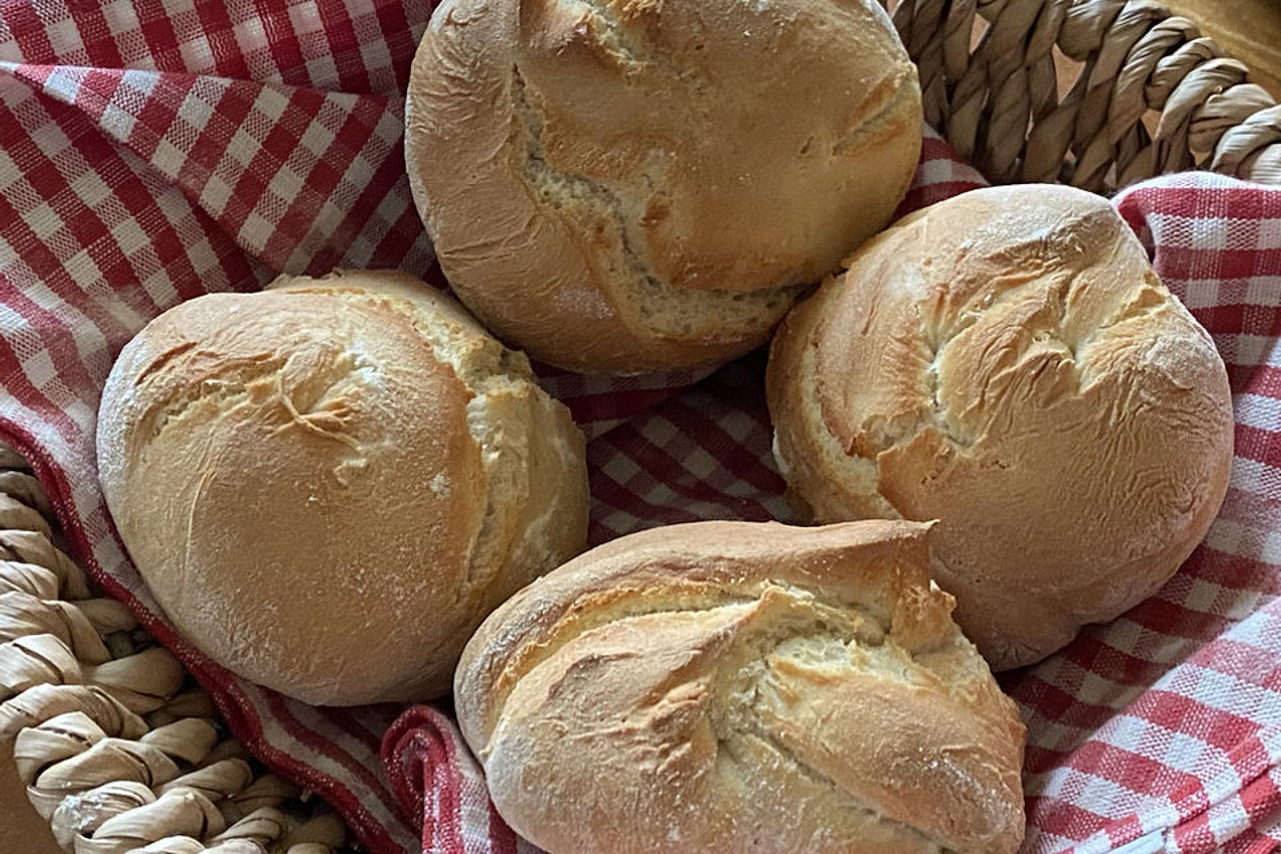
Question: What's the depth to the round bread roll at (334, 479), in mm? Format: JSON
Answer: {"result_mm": 358}

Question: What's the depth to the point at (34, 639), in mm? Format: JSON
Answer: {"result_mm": 353}

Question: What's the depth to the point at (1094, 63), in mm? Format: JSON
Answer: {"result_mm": 422}

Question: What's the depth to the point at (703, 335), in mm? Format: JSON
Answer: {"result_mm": 402}

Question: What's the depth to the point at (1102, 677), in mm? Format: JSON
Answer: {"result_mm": 374}

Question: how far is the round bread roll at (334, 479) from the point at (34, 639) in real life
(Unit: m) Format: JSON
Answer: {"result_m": 0.064}

